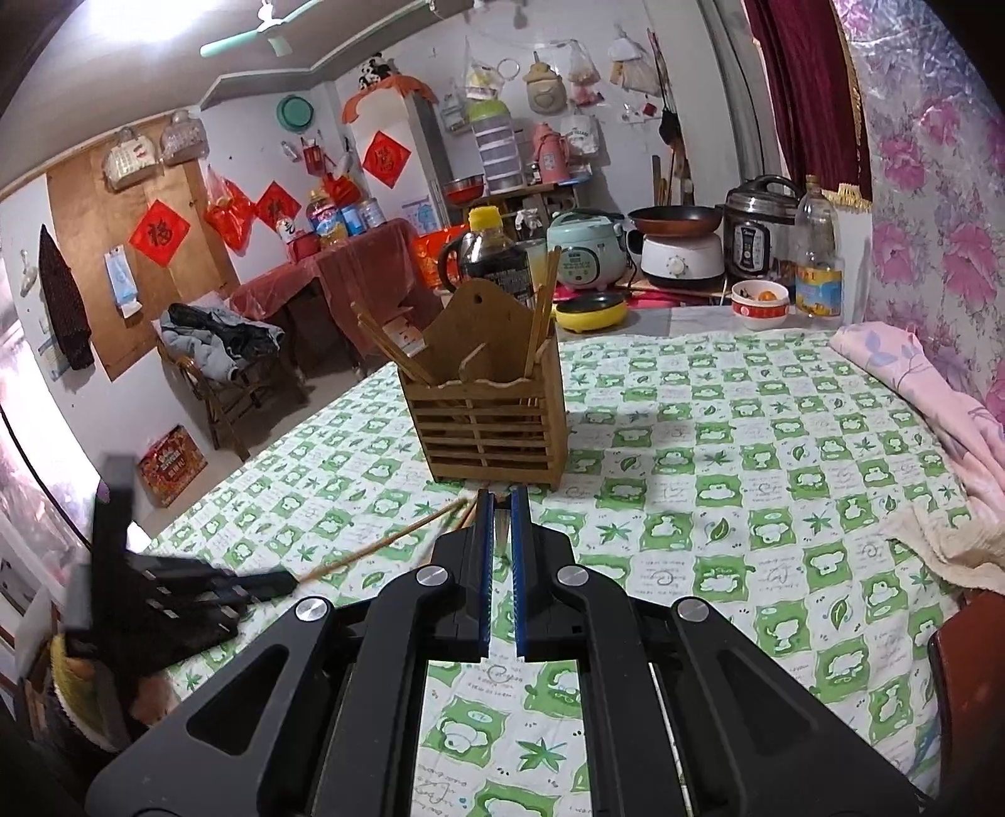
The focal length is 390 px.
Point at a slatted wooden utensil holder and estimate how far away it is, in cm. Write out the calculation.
Location: (487, 429)
Edges: (470, 280), (491, 480)
Size in pixels = √((491 − 470)² + (480 − 280)²) = 201 px
Actual size ≈ 20.1 cm
Distance = focal length × actual size / size in pixels = 390 × 20.1 / 201 = 39.0 cm
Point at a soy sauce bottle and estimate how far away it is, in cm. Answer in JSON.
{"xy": [487, 253], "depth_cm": 36.9}
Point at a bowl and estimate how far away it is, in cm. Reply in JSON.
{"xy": [755, 313], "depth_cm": 57.1}
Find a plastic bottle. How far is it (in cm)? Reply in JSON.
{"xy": [821, 268], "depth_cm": 50.2}
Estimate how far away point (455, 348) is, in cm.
39.9
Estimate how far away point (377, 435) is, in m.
0.537
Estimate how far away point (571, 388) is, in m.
0.550
